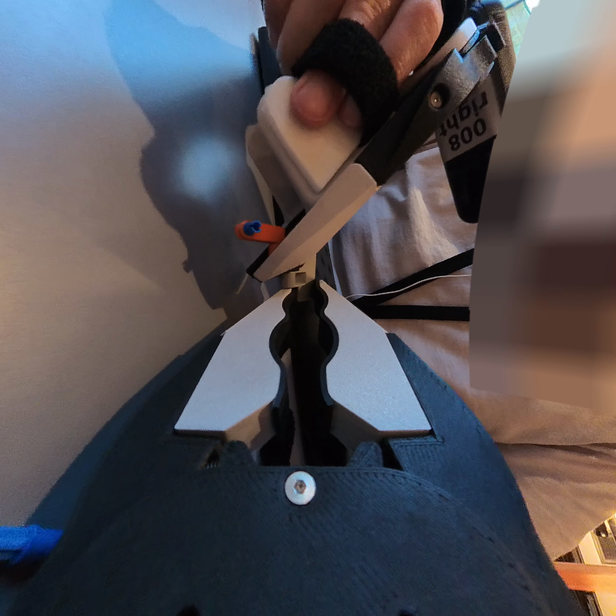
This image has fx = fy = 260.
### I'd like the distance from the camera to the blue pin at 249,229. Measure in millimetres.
The depth is 108 millimetres.

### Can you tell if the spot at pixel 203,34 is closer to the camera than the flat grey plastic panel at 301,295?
No

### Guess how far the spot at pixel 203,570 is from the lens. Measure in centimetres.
The camera is 4.1 centimetres from the spot at pixel 203,570.

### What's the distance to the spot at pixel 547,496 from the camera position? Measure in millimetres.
234 millimetres or so.

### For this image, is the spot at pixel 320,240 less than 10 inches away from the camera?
Yes

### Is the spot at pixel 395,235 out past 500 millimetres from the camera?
No

